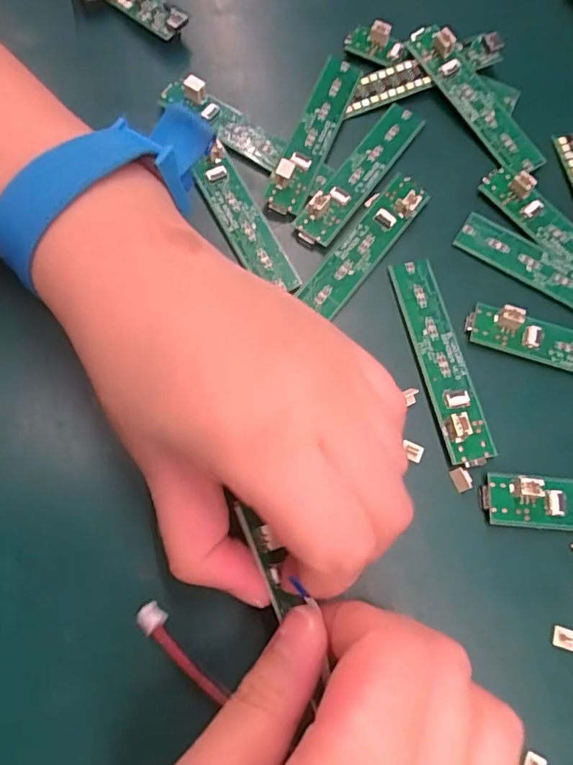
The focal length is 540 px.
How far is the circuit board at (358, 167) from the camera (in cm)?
22.7
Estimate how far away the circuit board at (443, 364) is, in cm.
20.3
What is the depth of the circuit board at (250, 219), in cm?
21.8
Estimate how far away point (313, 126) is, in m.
0.223
